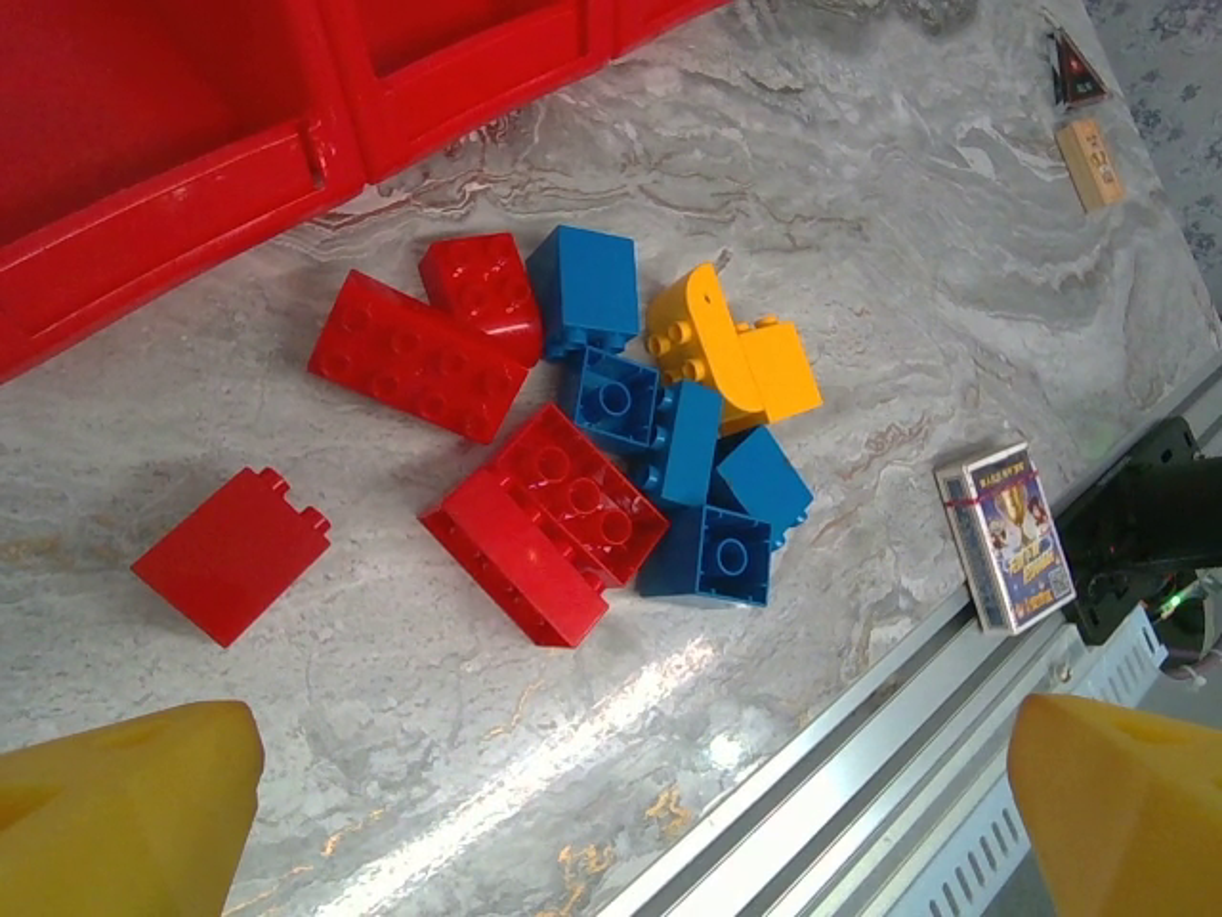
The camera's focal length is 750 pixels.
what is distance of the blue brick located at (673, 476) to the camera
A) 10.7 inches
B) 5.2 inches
A
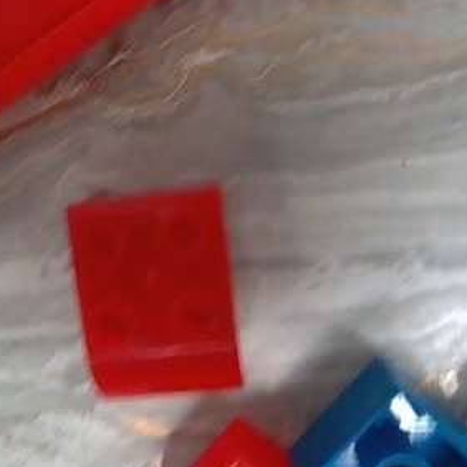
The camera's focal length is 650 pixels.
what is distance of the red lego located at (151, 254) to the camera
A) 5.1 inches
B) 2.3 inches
A
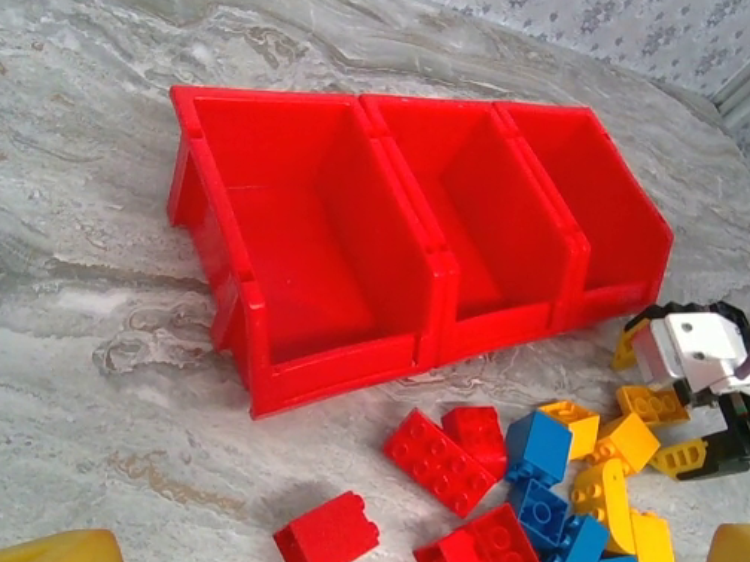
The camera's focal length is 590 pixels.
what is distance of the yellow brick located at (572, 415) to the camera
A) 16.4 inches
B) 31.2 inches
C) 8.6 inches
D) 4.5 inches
A
